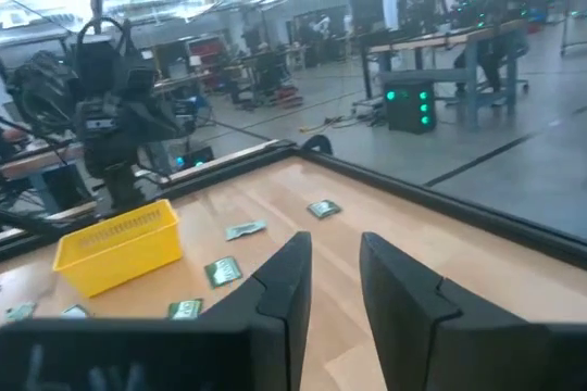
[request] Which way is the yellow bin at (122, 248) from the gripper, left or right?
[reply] left
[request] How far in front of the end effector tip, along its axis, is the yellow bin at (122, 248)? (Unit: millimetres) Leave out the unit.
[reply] 288
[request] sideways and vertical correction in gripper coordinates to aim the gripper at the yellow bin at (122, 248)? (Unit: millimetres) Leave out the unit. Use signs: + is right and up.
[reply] (-235, -160)
